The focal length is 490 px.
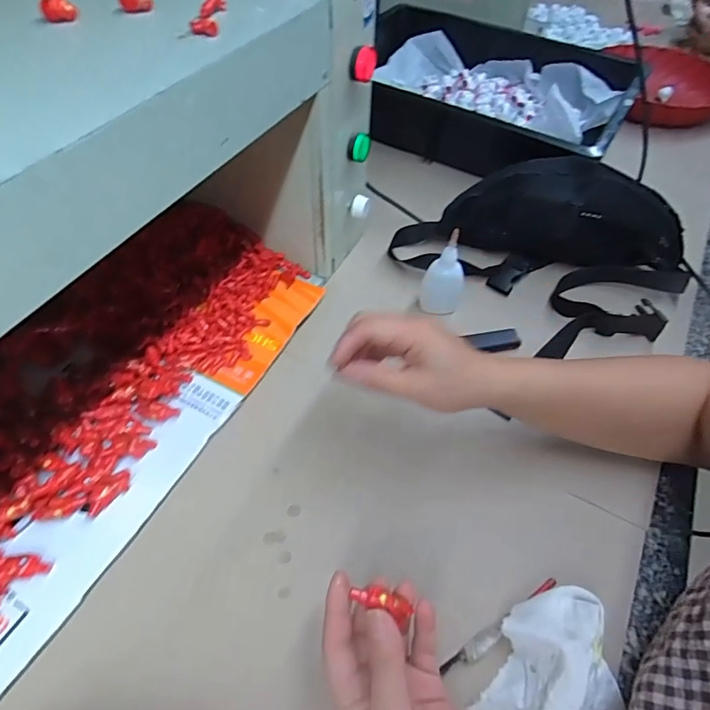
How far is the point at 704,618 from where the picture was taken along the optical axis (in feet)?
0.867

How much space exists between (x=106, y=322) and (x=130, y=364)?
0.218 feet

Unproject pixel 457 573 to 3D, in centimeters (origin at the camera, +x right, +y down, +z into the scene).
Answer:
(8.2, 17.4, 39.2)

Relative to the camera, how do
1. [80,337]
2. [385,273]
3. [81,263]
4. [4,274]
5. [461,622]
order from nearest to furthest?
[4,274], [81,263], [461,622], [80,337], [385,273]

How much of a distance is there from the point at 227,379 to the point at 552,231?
41.9 cm

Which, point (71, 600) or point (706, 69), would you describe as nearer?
point (71, 600)

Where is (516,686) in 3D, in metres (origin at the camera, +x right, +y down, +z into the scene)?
(0.110, 0.227, 0.336)

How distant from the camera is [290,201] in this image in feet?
1.675

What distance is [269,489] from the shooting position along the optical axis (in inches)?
16.65

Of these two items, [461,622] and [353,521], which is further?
[353,521]

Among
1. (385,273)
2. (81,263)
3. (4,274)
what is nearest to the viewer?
(4,274)

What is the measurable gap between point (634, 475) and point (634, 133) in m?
0.692

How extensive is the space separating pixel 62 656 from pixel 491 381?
349 mm

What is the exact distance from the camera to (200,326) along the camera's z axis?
498 millimetres

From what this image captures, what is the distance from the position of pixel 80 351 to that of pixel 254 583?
0.284 m

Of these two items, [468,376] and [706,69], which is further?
[706,69]

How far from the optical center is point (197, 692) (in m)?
0.327

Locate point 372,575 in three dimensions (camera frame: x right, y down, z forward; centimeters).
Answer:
(1.4, 17.5, 38.9)

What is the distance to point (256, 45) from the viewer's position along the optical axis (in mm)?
326

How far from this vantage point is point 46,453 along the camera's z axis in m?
0.411

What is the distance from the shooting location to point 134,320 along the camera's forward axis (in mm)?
487

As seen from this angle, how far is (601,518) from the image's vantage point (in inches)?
16.43

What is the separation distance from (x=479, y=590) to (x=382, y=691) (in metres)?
0.139
